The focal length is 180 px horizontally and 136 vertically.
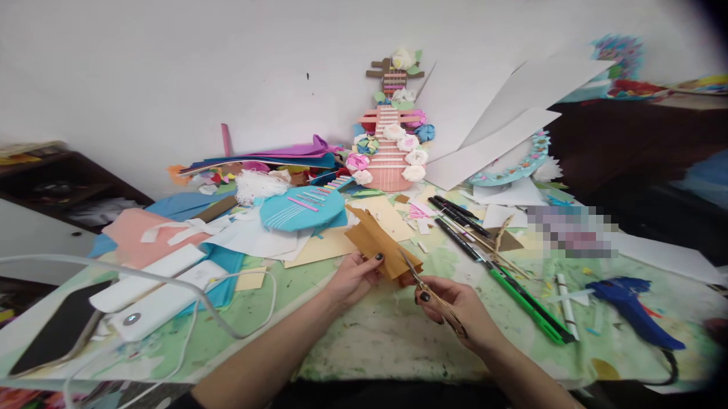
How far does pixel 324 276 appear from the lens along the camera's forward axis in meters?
0.367

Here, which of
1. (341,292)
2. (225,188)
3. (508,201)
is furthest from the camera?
(225,188)

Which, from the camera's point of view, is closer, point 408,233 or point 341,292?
point 341,292

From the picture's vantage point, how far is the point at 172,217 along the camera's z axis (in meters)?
0.550

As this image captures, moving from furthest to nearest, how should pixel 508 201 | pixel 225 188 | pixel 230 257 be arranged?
pixel 225 188
pixel 508 201
pixel 230 257

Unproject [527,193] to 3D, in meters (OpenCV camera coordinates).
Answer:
(0.492, -0.045, 0.532)

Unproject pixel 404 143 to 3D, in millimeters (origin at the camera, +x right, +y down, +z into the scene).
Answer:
(123, -242, 543)

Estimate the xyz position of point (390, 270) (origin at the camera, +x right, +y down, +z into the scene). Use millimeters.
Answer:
(40, 130, 266)

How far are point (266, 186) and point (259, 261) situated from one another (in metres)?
0.268

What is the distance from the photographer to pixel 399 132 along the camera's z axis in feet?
1.764

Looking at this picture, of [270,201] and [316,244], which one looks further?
[270,201]

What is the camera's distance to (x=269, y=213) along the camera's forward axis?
0.476m

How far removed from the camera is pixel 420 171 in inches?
21.35

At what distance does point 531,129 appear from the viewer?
0.480 meters

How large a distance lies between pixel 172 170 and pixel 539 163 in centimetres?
115.8

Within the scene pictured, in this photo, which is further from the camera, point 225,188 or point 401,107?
point 225,188

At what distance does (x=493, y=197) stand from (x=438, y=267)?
34.4 centimetres

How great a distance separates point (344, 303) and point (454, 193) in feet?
1.620

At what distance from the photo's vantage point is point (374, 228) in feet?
1.020

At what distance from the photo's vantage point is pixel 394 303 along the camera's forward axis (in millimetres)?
314

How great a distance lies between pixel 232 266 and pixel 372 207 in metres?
0.368

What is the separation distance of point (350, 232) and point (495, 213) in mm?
401

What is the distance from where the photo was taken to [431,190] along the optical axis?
58.0 centimetres
